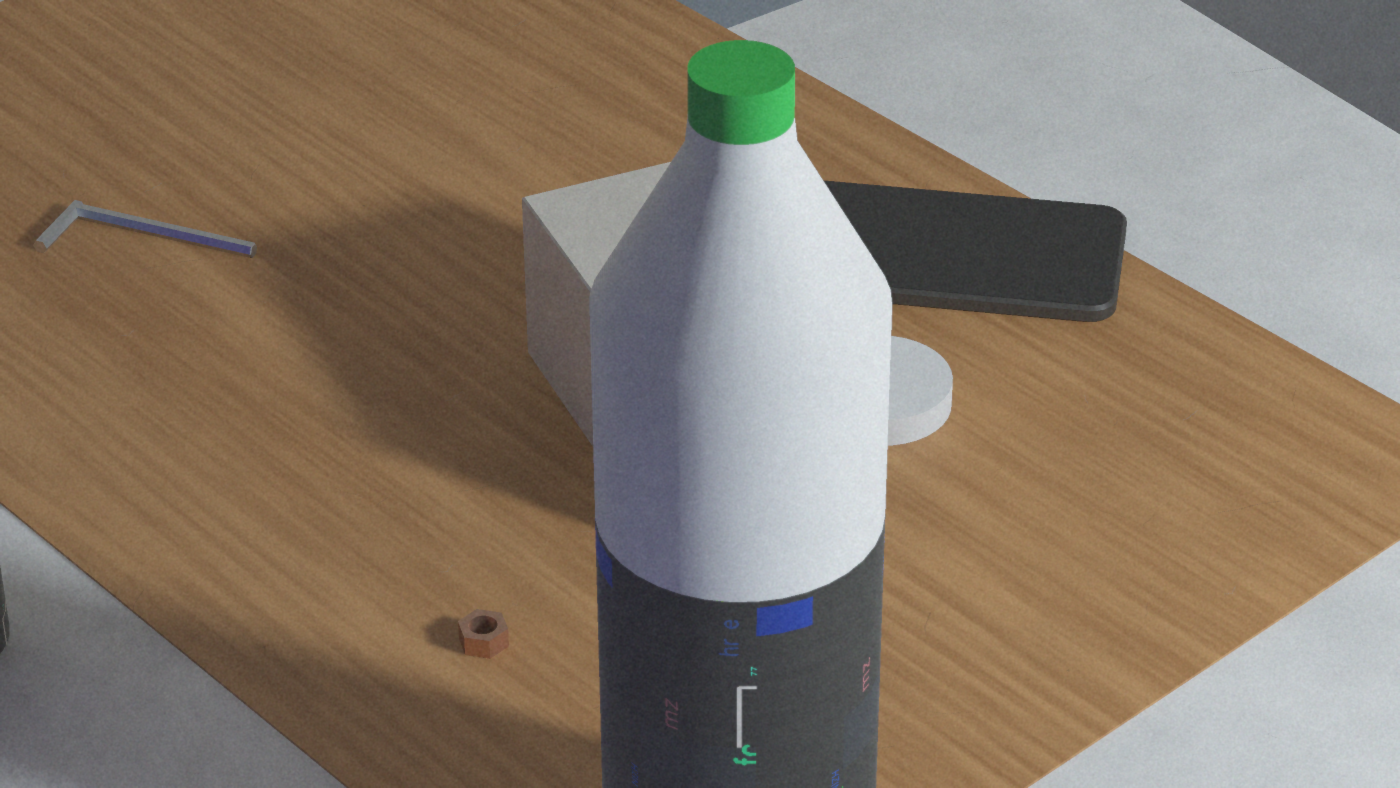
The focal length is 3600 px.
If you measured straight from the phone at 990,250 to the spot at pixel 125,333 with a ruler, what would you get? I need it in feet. 1.1 feet.
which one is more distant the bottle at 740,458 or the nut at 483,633 The nut.
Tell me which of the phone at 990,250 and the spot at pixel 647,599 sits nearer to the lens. The spot at pixel 647,599.
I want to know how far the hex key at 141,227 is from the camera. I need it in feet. 4.9 feet.
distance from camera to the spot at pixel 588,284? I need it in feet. 4.4 feet.
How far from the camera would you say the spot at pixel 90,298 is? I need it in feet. 4.8 feet.
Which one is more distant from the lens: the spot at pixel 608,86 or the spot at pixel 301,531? The spot at pixel 608,86.
